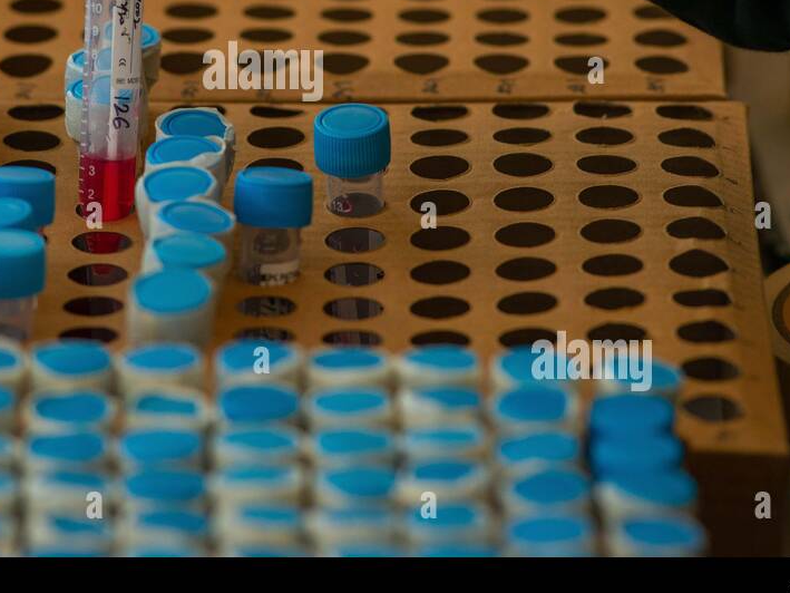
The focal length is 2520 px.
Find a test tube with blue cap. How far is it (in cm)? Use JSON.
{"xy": [272, 223], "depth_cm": 68.8}
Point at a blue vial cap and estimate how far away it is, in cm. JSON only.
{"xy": [659, 487], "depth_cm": 58.9}
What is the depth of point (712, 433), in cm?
63.3
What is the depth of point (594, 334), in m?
0.671
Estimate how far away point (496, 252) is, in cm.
71.2
